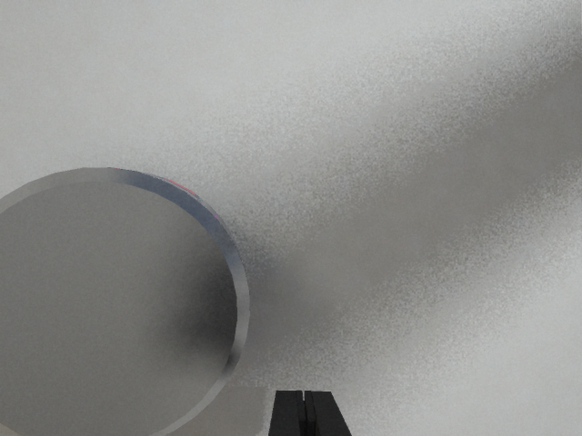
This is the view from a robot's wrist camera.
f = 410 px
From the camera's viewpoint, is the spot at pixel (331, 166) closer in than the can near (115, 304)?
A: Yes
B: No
B
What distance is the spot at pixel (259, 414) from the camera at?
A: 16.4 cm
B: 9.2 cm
A
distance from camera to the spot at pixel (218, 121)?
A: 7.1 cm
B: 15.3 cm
B
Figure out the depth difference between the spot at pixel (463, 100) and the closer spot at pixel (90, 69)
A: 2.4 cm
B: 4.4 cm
A
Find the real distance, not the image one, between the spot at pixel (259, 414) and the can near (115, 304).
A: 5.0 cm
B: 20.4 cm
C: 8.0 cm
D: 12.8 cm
C
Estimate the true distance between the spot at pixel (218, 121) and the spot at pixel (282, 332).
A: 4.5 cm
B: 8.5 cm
B
